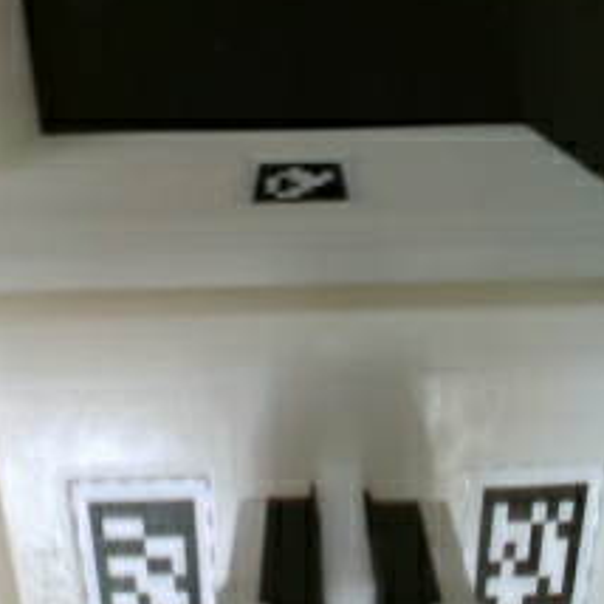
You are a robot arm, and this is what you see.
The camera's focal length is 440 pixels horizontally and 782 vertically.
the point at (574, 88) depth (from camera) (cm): 12
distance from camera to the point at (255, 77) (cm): 12
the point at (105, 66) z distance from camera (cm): 12
